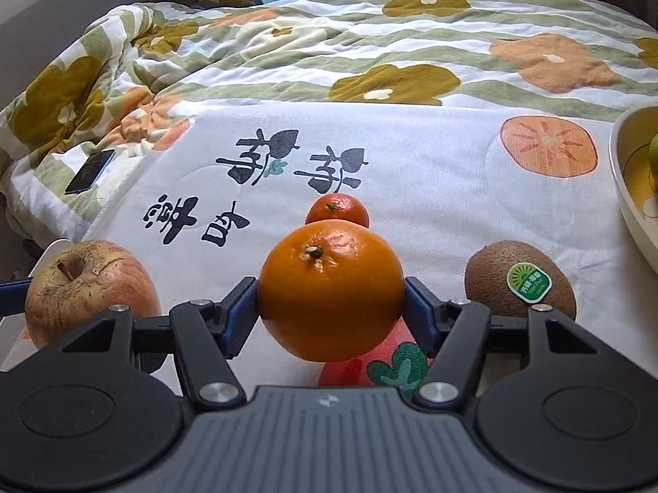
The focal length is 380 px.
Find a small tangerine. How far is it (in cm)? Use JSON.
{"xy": [338, 209], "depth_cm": 21.2}
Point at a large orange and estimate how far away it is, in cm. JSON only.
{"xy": [331, 291], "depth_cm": 11.7}
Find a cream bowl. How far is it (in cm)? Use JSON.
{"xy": [634, 208], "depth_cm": 15.6}
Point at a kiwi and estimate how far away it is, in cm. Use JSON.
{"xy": [521, 286], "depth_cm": 14.6}
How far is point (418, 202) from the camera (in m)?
0.241
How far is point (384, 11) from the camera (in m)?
1.007
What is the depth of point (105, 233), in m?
0.273
